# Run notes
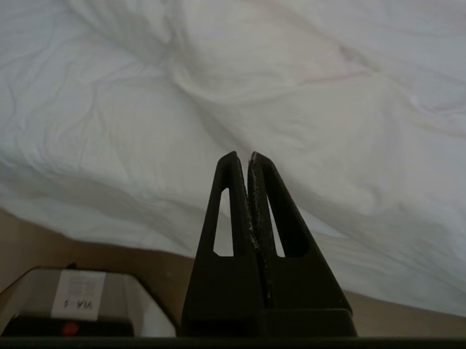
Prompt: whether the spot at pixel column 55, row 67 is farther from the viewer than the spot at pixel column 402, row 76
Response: yep

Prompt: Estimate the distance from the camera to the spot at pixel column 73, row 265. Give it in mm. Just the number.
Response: 946

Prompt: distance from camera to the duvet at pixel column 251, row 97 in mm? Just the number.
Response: 382

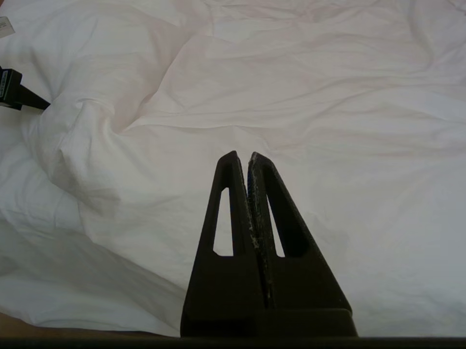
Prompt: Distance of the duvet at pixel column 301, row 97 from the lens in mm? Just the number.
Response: 547

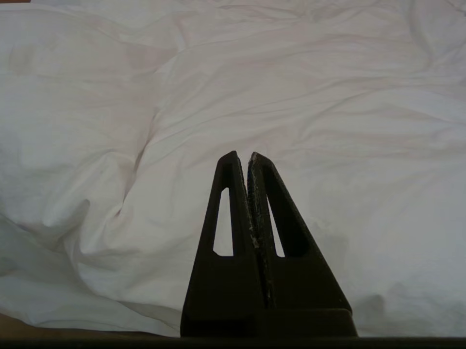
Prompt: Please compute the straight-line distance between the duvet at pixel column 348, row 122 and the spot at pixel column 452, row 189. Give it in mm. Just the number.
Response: 164

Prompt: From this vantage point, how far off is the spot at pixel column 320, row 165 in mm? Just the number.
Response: 414

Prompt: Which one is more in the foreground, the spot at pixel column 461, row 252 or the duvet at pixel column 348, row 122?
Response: spot at pixel column 461, row 252

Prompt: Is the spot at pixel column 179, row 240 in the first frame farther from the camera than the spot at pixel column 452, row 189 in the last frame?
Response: yep

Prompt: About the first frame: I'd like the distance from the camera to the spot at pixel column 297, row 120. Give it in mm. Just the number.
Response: 385

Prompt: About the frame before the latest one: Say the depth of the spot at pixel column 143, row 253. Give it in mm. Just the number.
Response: 338

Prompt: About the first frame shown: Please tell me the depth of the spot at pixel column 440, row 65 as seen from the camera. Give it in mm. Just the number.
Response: 434

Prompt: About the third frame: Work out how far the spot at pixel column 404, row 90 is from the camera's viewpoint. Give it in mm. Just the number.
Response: 528

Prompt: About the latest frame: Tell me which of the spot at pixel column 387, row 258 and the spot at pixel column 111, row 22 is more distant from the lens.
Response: spot at pixel column 111, row 22

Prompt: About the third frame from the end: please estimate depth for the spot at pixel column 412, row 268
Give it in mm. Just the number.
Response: 448

